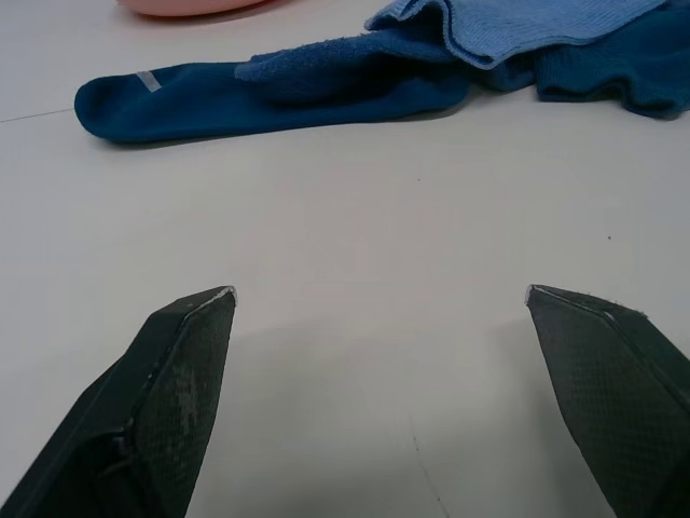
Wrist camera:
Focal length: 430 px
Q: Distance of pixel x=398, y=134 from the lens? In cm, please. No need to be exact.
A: 20
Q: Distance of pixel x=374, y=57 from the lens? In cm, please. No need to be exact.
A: 20
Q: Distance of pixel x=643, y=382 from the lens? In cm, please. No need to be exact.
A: 6
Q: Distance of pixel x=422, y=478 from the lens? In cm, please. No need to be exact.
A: 10
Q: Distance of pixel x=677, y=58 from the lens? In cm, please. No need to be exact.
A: 20
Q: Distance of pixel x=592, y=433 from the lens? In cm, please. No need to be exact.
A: 7
